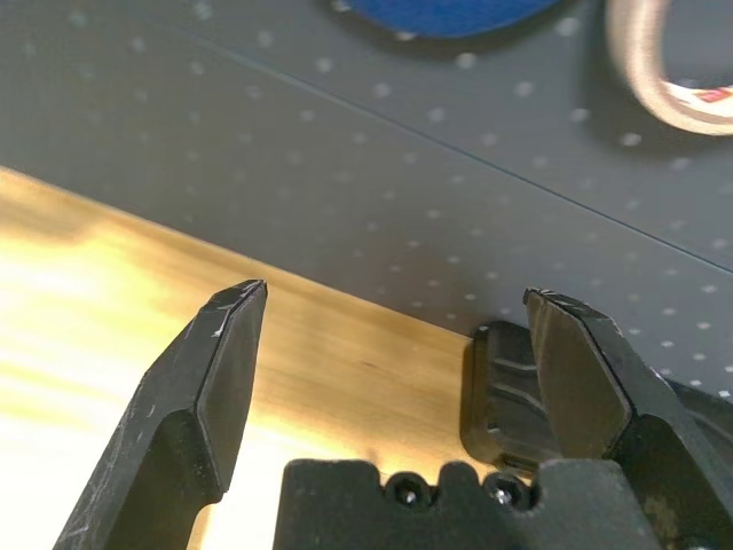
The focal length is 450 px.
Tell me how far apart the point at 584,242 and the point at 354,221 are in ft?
0.380

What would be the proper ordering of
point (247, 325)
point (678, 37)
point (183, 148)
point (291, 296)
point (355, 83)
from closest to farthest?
point (247, 325) → point (678, 37) → point (355, 83) → point (183, 148) → point (291, 296)

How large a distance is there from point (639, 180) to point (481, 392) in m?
0.130

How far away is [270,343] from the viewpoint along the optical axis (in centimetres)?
25.2

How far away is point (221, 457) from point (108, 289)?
19.1 centimetres

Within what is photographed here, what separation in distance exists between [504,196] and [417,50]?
0.079m

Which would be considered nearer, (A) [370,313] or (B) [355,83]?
(B) [355,83]

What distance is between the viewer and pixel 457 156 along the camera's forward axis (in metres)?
0.199

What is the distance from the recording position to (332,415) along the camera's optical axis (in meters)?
0.239

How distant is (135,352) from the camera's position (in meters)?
0.227

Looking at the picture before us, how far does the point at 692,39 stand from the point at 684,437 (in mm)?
137

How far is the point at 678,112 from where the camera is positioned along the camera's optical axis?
148mm

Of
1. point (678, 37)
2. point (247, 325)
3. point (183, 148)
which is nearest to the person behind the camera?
point (247, 325)

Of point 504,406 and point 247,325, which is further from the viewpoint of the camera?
point 504,406

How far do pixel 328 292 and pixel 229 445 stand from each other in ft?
0.641

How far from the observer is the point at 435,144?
196 millimetres

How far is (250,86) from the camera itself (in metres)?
0.191

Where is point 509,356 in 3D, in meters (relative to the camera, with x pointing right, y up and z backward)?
(0.085, -0.048, -0.256)

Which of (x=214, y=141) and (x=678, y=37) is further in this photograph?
(x=214, y=141)

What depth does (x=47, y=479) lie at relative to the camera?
0.610 feet

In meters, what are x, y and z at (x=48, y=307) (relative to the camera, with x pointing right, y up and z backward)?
(-0.157, -0.018, -0.227)

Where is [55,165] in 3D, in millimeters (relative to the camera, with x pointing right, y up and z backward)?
(-168, 59, -248)

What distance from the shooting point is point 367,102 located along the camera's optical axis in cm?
18.7
